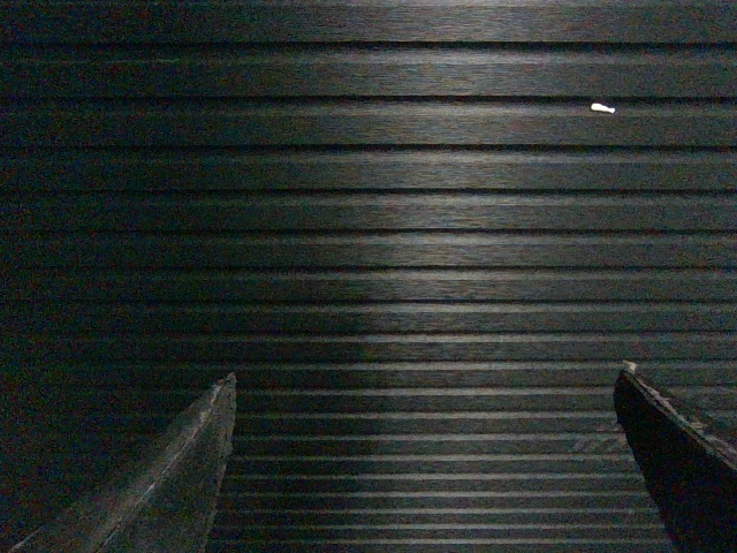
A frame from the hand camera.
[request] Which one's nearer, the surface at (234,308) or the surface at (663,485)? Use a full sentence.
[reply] Out of the surface at (234,308) and the surface at (663,485), closest to the camera is the surface at (663,485).
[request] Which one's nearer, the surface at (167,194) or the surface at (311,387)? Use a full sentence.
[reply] Out of the surface at (167,194) and the surface at (311,387), closest to the camera is the surface at (167,194).
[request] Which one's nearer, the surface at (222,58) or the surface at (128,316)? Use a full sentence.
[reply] Out of the surface at (222,58) and the surface at (128,316), closest to the camera is the surface at (222,58).
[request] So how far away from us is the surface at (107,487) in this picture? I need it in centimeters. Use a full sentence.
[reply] The surface at (107,487) has a depth from the camera of 6.9 cm.
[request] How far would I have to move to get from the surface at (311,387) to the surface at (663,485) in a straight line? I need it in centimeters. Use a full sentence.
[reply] Going straight from the surface at (311,387) to the surface at (663,485) covers 25.9 cm.
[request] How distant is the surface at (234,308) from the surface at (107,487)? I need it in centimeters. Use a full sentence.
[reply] The distance from the surface at (107,487) to the surface at (234,308) is 22.3 cm.
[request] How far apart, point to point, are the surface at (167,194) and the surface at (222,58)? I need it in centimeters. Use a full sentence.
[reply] The Euclidean distance from the surface at (167,194) to the surface at (222,58) measures 7.8 cm.
